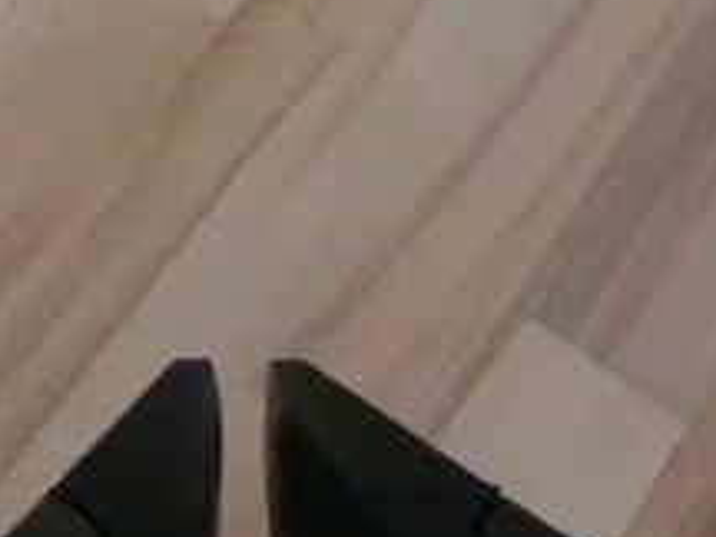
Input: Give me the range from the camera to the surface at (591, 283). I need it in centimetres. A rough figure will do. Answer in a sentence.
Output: The estimated depth of the surface at (591, 283) from the camera is 25 cm.
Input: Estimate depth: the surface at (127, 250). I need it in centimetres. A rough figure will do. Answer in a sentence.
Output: Looking through the camera, the surface at (127, 250) is about 23 cm away.
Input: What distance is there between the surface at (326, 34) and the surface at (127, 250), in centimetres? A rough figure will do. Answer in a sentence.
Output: The segment joining the surface at (326, 34) and the surface at (127, 250) has a length of 7 cm.
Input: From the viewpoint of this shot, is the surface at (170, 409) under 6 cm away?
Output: no
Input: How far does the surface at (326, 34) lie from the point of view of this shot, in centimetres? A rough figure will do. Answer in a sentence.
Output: From the lens, the surface at (326, 34) is about 26 cm away.
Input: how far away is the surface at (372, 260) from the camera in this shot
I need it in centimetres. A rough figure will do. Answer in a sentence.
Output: Along the camera's viewing axis, the surface at (372, 260) is 24 cm out.
